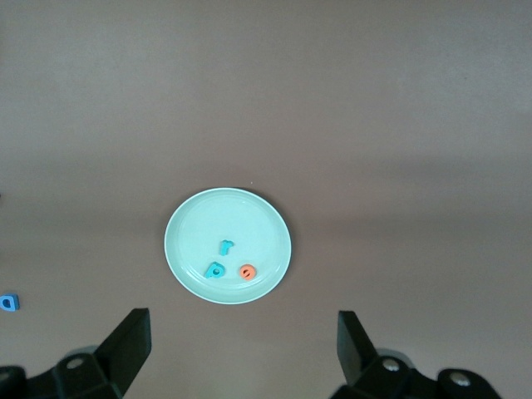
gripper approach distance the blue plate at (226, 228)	34.5 centimetres
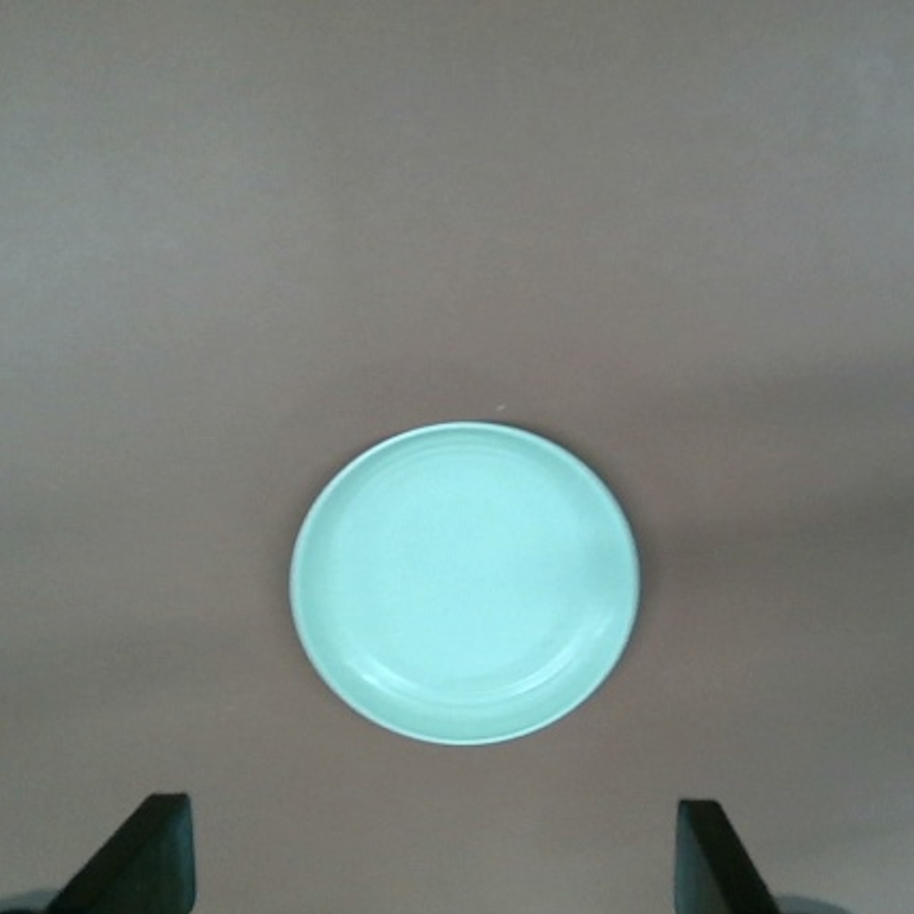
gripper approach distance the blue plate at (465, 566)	32.7 centimetres
